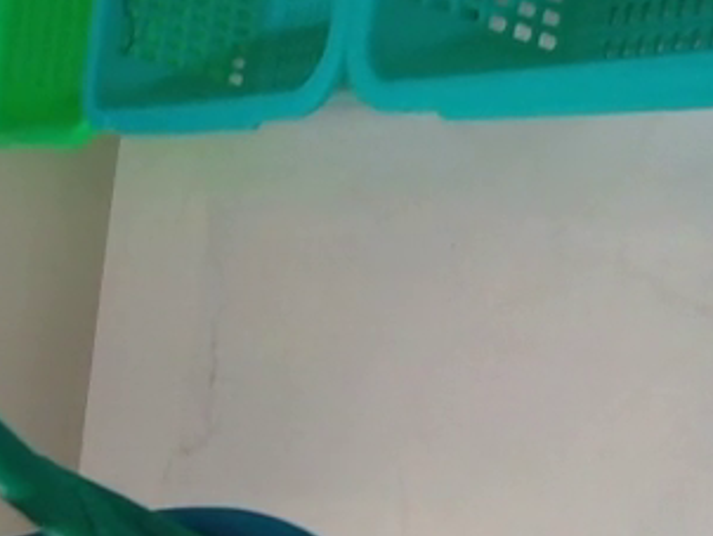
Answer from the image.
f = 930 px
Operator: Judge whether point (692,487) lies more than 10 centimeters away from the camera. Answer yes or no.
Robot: Yes.
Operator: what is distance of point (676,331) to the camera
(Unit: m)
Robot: The depth is 0.358 meters.
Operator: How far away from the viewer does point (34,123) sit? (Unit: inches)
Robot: I'd say 29.6 inches.
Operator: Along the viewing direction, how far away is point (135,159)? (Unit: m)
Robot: I'd say 0.779 meters.
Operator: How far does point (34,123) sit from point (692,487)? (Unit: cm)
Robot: Just about 58.9 centimeters.
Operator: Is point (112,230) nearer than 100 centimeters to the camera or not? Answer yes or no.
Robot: Yes.
